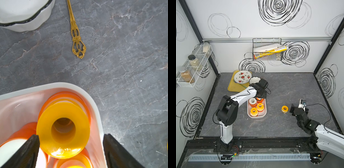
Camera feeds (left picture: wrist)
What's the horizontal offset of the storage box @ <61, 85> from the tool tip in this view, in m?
Left: 0.012 metres.
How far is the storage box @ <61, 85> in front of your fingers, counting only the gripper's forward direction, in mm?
Around 39 millimetres.
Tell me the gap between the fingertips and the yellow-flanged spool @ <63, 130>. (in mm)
Around 22 millimetres.
